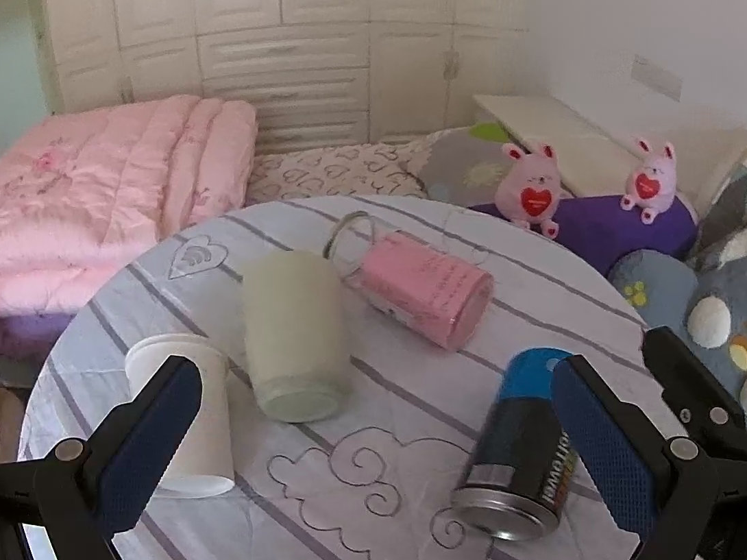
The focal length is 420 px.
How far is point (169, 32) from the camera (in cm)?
159.0
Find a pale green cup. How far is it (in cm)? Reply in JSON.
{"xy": [294, 335], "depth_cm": 25.9}
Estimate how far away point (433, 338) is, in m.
0.309
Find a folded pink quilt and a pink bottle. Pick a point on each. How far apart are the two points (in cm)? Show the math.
Folded pink quilt: at (75, 212), depth: about 76.0 cm
Pink bottle: at (417, 290), depth: about 30.6 cm
Offset across the image: about 69.3 cm
Depth offset = 76.0 - 30.6 = 45.4 cm
Distance = sqrt(offset across the image^2 + depth offset^2) = sqrt(69.3^2 + 45.4^2) = 82.8 cm
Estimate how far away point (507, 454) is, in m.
0.193
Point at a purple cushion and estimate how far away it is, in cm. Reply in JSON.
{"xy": [623, 225], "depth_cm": 73.2}
